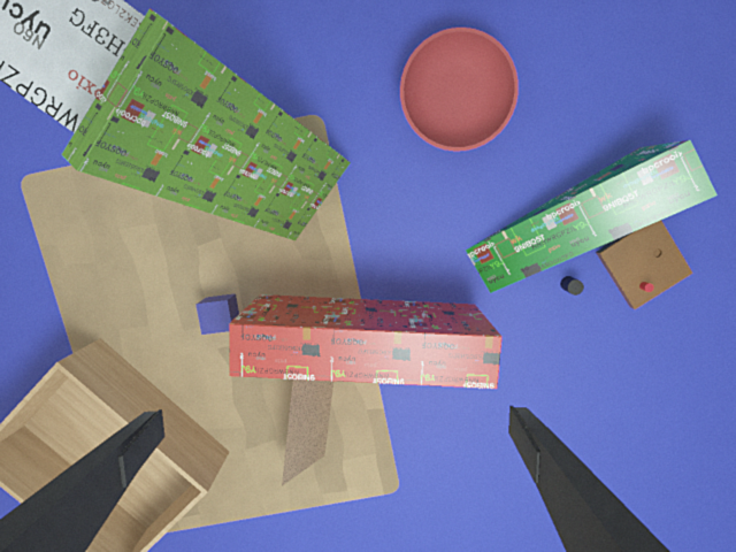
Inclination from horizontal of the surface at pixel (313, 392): 61°
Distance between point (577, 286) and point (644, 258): 6.6 cm
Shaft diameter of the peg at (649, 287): 0.8 cm
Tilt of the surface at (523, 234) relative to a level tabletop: 22°
